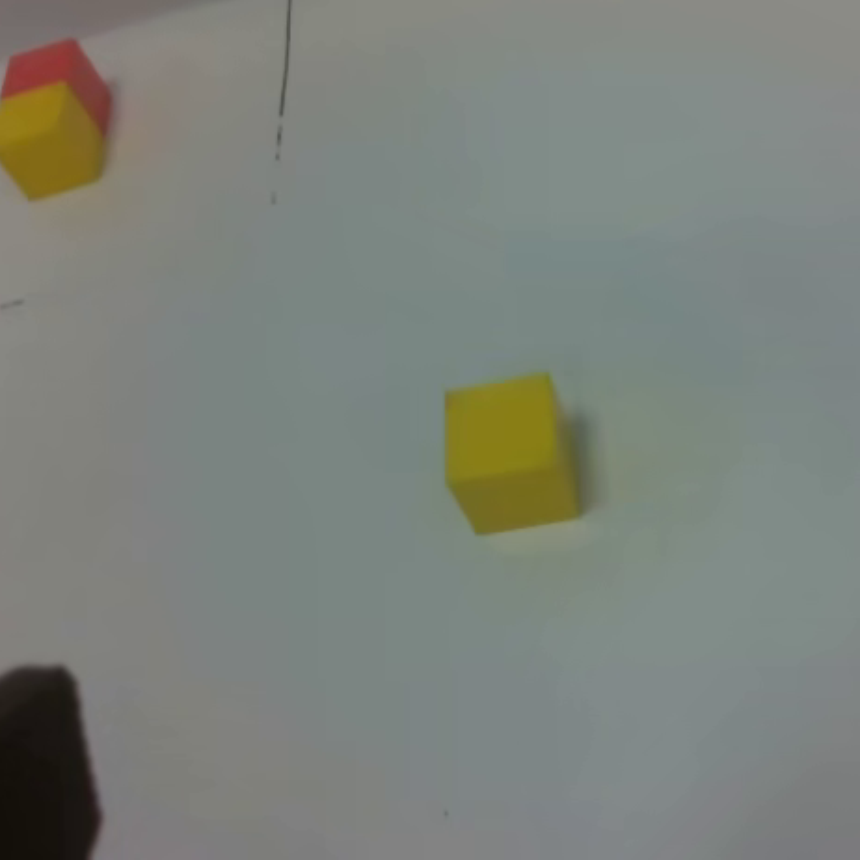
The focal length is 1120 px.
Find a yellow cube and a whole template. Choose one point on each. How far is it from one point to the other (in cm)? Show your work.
Yellow cube: pixel (509, 451), depth ≈ 37.9 cm
Whole template: pixel (49, 123), depth ≈ 57.8 cm
Offset in the image plane ≈ 28.4 cm
Depth offset = 57.8 - 37.9 = 19.9 cm
Total distance = √(offset in the image plane² + depth offset²) = √(28.4² + 19.9²) = 34.7 cm
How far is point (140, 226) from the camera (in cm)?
56.7
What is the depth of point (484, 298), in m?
0.48
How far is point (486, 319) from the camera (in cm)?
47.2
